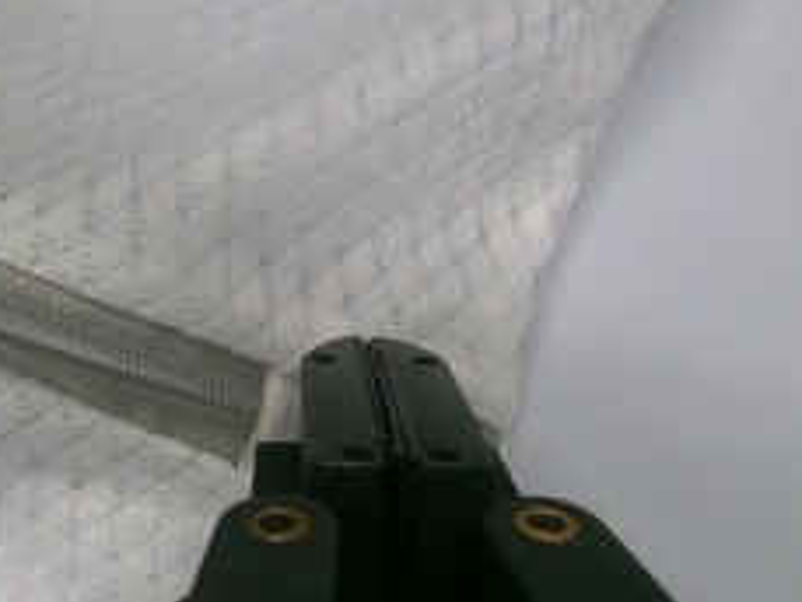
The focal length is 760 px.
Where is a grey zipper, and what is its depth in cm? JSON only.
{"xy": [162, 379], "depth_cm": 10.6}
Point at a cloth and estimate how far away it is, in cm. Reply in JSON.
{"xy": [267, 145], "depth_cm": 12.3}
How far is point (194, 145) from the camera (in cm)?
12.3
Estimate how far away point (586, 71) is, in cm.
13.8
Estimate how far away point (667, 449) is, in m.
0.115
